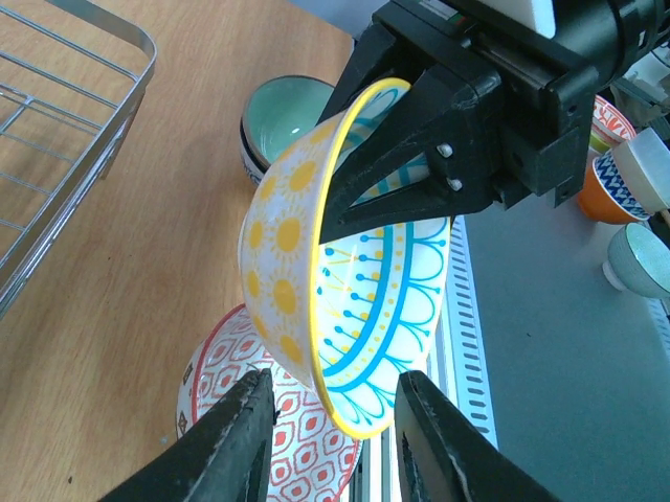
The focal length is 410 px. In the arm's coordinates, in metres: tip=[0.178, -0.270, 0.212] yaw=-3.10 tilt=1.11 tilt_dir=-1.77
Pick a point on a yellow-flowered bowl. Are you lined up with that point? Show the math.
Yellow-flowered bowl: at (345, 309)
Where the gripper would land, going straight down: (321, 399)
Gap right in the picture ~ 0.035 m
Gap up in the picture ~ 0.057 m
Picture right, in the arm's axes = (cos(yaw), sin(yaw)) = (cos(-3.10), sin(-3.10)) = (-0.999, -0.042)
Picture up, in the arm's axes = (-sin(yaw), cos(yaw)) = (0.042, -0.999)
Move = gap right * picture right + gap up * picture up = 0.035 * (-0.999, -0.042) + 0.057 * (0.042, -0.999) = (-0.033, -0.058) m
New position = tip + move = (0.178, -0.270) + (-0.033, -0.058) = (0.145, -0.328) m
Length of the move = sqrt((-0.033)**2 + (-0.058)**2) = 0.067 m
Lined up (within 0.02 m)? 0.067 >= 0.02, so no
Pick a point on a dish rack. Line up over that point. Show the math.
Dish rack: at (26, 234)
Where the gripper would land, going straight down: (321, 399)
Gap right in the picture ~ -0.100 m
Gap up in the picture ~ 0.073 m
Picture right, in the arm's axes = (cos(yaw), sin(yaw)) = (cos(-3.10), sin(-3.10)) = (-0.999, -0.042)
Picture up, in the arm's axes = (-sin(yaw), cos(yaw)) = (0.042, -0.999)
Move = gap right * picture right + gap up * picture up = -0.100 * (-0.999, -0.042) + 0.073 * (0.042, -0.999) = (0.103, -0.069) m
New position = tip + move = (0.178, -0.270) + (0.103, -0.069) = (0.281, -0.339) m
Length of the move = sqrt(0.103**2 + (-0.069)**2) = 0.124 m
Lined up before moving (within 0.02 m)? 0.124 >= 0.02, so no
